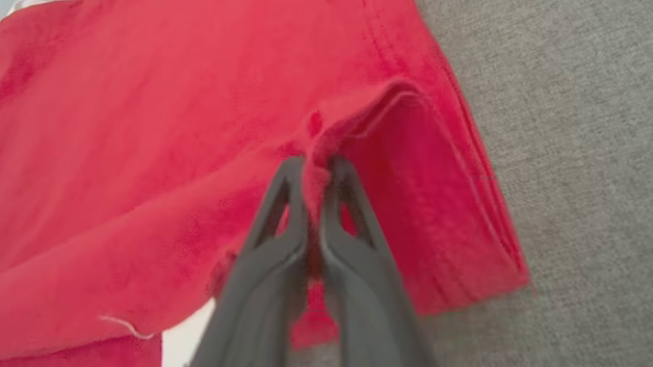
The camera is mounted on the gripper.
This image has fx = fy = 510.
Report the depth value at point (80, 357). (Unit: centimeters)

16.6

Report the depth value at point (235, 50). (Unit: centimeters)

20.6

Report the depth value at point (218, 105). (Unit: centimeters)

19.5

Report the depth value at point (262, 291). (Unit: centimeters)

7.4

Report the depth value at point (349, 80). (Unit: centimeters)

16.4

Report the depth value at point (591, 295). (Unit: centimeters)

11.3

